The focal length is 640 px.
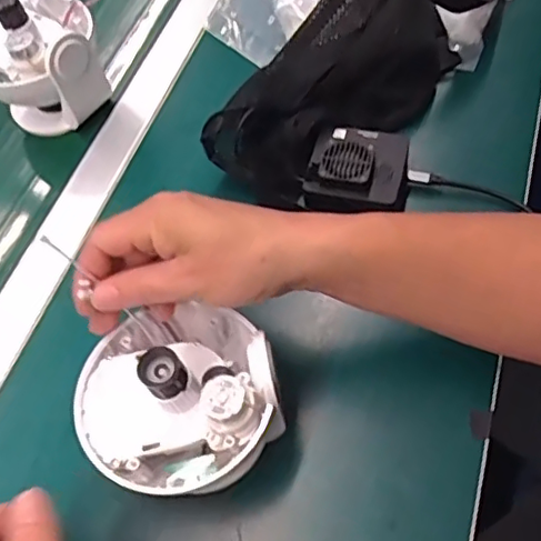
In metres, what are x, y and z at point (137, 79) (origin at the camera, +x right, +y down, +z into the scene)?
(-0.139, -0.200, 0.673)

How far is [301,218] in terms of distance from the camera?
0.367 metres

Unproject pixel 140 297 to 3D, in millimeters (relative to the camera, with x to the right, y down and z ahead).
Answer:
(-73, 15, 370)

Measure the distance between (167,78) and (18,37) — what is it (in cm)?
16.4

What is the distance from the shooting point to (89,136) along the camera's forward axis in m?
0.595

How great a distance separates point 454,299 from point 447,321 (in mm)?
22

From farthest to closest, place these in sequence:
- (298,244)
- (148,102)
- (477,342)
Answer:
(148,102) > (477,342) > (298,244)

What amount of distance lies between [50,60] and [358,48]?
252 millimetres

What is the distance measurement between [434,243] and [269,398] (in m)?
0.132

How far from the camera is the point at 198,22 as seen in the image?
64.7 cm

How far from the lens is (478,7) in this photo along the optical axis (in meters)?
0.559

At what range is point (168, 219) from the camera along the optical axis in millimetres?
352

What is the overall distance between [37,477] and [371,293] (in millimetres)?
270

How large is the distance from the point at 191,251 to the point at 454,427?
0.723 feet

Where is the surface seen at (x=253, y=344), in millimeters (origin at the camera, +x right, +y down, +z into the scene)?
(-9, 44, 378)

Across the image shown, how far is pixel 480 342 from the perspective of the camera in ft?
1.296

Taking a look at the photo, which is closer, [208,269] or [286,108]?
[208,269]

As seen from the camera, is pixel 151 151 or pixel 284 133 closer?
pixel 284 133

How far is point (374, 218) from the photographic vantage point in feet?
1.210

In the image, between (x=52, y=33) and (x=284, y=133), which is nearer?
(x=284, y=133)

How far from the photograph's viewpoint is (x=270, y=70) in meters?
0.507

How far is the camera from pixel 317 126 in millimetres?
519

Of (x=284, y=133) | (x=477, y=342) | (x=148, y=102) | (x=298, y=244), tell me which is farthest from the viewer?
(x=148, y=102)
